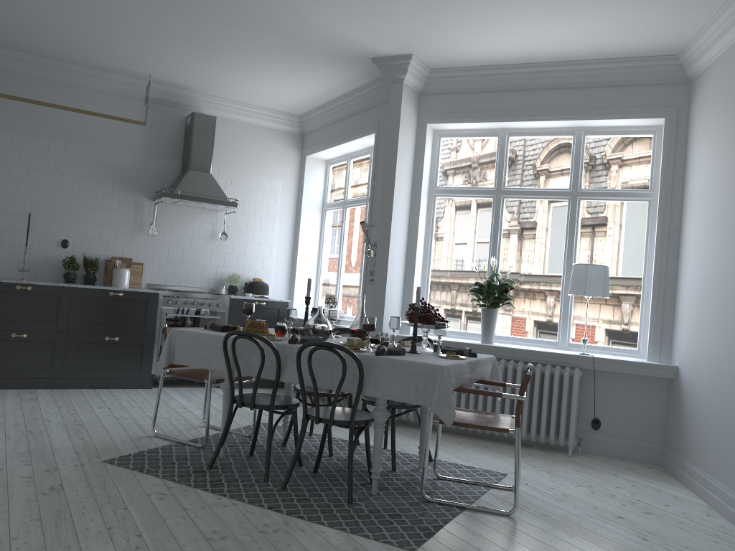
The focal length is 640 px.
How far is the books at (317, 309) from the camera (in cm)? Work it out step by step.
Opposite edges: (311, 315), (343, 310)
Actual size ≈ 37.4 cm
Size in pixels = sqrt((343 - 311)^2 + (315 - 310)^2) = 32 px
Distance = focal length * actual size / size in pixels = 640 * 37.4 / 32 = 748.0 cm
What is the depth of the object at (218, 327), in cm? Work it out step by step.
Opposite edges: (205, 325), (236, 330)
Actual size ≈ 22.6 cm
Size in pixels = sqrt((236 - 205)^2 + (330 - 325)^2) = 31 px
Distance = focal length * actual size / size in pixels = 640 * 22.6 / 31 = 466.6 cm
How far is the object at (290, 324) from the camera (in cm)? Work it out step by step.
Opposite edges: (286, 308), (289, 337)
Actual size ≈ 19.8 cm
Size in pixels = sqrt((289 - 286)^2 + (337 - 308)^2) = 29 px
Distance = focal length * actual size / size in pixels = 640 * 19.8 / 29 = 437.0 cm
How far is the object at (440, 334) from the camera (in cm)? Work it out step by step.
Opposite edges: (439, 321), (437, 355)
Actual size ≈ 21.8 cm
Size in pixels = sqrt((439 - 437)^2 + (355 - 321)^2) = 34 px
Distance = focal length * actual size / size in pixels = 640 * 21.8 / 34 = 410.4 cm
